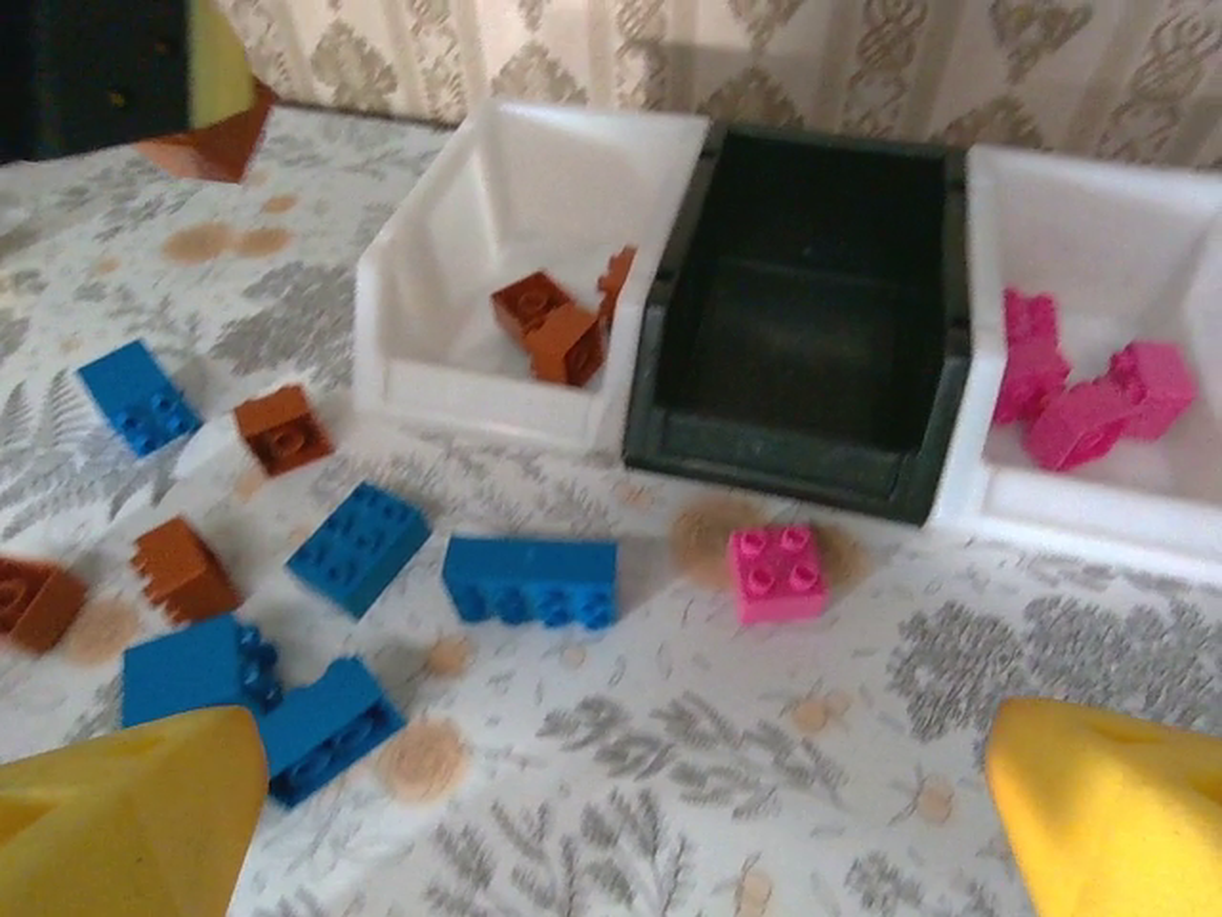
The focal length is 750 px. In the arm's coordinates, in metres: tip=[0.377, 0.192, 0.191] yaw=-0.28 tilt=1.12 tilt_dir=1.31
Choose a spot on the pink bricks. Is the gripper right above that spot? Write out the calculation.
Pink bricks: at (1079, 411)
Going straight down, the gripper lands: below the image
Gap right in the image ~ 0.184 m
Gap up in the image ~ 0.174 m
Image right, in the arm's axes = (cos(yaw), sin(yaw)) = (cos(-0.28), sin(-0.28)) = (0.961, -0.276)
Image up, in the arm's axes = (-sin(yaw), cos(yaw)) = (0.276, 0.961)
Move = gap right * image right + gap up * image up = 0.184 * (0.961, -0.276) + 0.174 * (0.276, 0.961) = (0.225, 0.116) m
New position = tip + move = (0.377, 0.192) + (0.225, 0.116) = (0.602, 0.308) m
Length of the move = sqrt(0.225**2 + 0.116**2) = 0.253 m
Lined up (within 0.02 m)? 0.253 >= 0.02, so no
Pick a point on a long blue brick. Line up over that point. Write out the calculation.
Long blue brick: at (535, 579)
Going straight down, the gripper lands: below the image
Gap right in the image ~ -0.036 m
Gap up in the image ~ 0.105 m
Image right, in the arm's axes = (cos(yaw), sin(yaw)) = (cos(-0.28), sin(-0.28)) = (0.961, -0.276)
Image up, in the arm's axes = (-sin(yaw), cos(yaw)) = (0.276, 0.961)
Move = gap right * image right + gap up * image up = -0.036 * (0.961, -0.276) + 0.105 * (0.276, 0.961) = (-0.006, 0.111) m
New position = tip + move = (0.377, 0.192) + (-0.006, 0.111) = (0.371, 0.303) m
Length of the move = sqrt((-0.006)**2 + 0.111**2) = 0.111 m
Lined up before the move (within 0.02 m)? 0.111 >= 0.02, so no
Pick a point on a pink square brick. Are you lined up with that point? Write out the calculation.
Pink square brick: at (778, 570)
Going straight down, the gripper lands: below the image
Gap right in the image ~ 0.053 m
Gap up in the image ~ 0.113 m
Image right, in the arm's axes = (cos(yaw), sin(yaw)) = (cos(-0.28), sin(-0.28)) = (0.961, -0.276)
Image up, in the arm's axes = (-sin(yaw), cos(yaw)) = (0.276, 0.961)
Move = gap right * image right + gap up * image up = 0.053 * (0.961, -0.276) + 0.113 * (0.276, 0.961) = (0.082, 0.094) m
New position = tip + move = (0.377, 0.192) + (0.082, 0.094) = (0.459, 0.286) m
Length of the move = sqrt(0.082**2 + 0.094**2) = 0.125 m
Lined up (within 0.02 m)? 0.125 >= 0.02, so no
